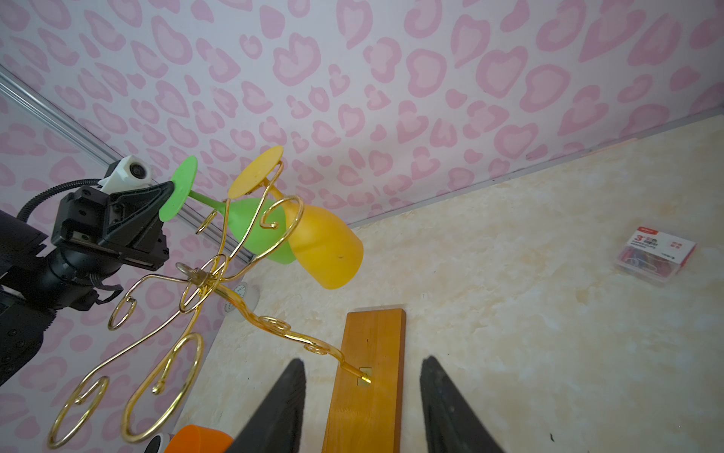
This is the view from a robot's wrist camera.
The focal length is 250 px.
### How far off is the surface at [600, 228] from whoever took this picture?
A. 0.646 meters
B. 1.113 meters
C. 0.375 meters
C. 0.375 meters

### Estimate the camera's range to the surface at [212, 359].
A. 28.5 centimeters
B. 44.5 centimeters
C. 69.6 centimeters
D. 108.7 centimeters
C. 69.6 centimeters

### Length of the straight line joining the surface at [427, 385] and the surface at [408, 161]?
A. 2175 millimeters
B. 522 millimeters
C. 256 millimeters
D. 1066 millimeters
B. 522 millimeters

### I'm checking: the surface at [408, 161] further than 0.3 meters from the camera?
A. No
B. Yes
B. Yes

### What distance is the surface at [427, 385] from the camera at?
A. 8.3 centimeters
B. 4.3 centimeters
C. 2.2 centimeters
A. 8.3 centimeters

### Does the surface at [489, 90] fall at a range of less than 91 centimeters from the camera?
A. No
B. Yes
B. Yes

